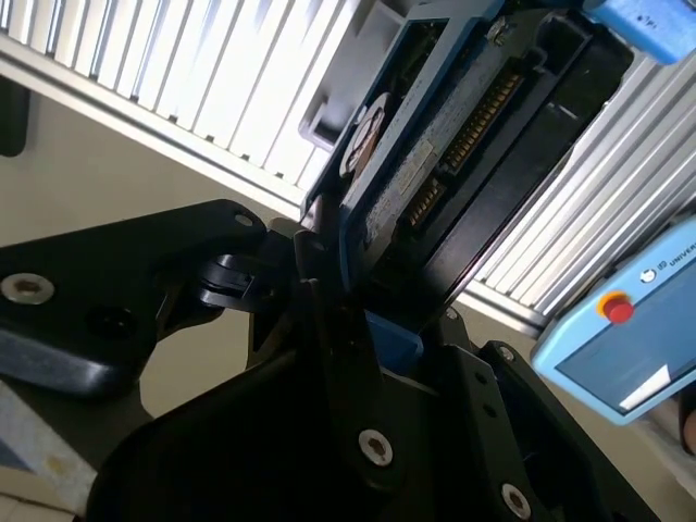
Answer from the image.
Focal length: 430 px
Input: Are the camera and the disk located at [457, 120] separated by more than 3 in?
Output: Yep.
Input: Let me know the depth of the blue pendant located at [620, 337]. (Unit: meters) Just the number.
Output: 0.524
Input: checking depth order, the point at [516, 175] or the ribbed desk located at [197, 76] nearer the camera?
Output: point at [516, 175]
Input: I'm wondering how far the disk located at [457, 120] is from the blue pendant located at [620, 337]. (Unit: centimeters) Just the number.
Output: 53.6
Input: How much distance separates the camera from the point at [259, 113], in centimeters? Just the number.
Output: 43.5
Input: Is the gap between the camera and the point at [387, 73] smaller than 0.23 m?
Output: Yep.
